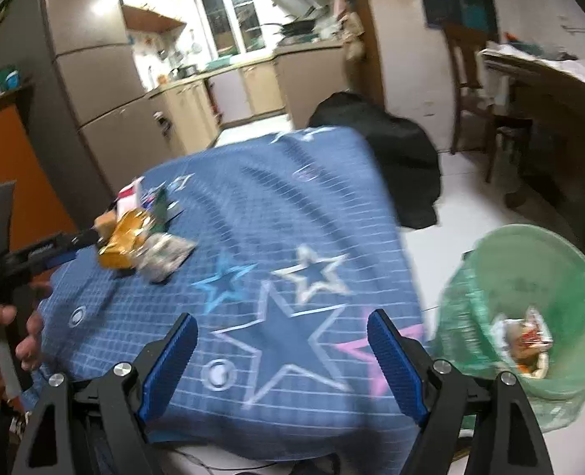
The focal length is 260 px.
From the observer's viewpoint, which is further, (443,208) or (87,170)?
(443,208)

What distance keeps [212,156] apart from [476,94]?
5.805 feet

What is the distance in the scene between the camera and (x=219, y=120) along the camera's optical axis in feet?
10.04

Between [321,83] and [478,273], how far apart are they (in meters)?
1.69

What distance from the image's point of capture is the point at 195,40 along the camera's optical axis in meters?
2.62

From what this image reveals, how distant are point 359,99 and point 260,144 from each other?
1163mm

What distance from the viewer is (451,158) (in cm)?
144.9

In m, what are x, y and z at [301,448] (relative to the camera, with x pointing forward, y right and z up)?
(0.131, 0.008, -0.143)

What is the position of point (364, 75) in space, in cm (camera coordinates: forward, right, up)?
(136.5, 46.7, 104.1)

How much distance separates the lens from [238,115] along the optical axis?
3043mm

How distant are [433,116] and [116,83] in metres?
1.86

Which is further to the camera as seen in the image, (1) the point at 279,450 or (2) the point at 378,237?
(2) the point at 378,237

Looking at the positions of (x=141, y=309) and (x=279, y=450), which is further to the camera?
(x=141, y=309)

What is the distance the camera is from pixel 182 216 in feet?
1.22

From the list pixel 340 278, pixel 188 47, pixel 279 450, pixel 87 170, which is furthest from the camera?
pixel 188 47

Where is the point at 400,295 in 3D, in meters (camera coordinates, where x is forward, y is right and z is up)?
(0.200, 0.092, -0.048)

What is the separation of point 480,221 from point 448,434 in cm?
124.5

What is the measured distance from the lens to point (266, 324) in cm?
20.3

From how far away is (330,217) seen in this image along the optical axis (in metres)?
0.29

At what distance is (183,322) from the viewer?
98mm

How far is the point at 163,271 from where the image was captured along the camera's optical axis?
266mm

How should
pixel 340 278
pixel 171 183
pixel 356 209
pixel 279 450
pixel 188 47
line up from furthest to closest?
1. pixel 188 47
2. pixel 171 183
3. pixel 356 209
4. pixel 340 278
5. pixel 279 450

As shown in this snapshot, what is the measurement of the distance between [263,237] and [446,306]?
220 mm
